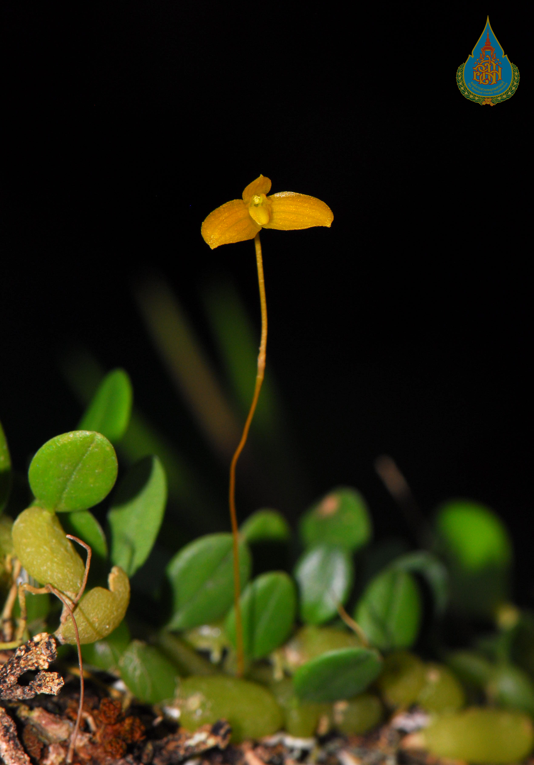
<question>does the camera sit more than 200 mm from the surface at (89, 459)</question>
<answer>No.</answer>
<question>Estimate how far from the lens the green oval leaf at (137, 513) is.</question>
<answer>About 99 mm.</answer>
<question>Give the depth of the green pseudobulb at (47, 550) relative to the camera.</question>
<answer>About 87 mm.</answer>
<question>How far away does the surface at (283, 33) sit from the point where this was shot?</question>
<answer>About 145 mm.</answer>
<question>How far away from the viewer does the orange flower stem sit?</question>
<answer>About 88 mm.</answer>
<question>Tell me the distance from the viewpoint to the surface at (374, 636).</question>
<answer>About 120 mm.</answer>
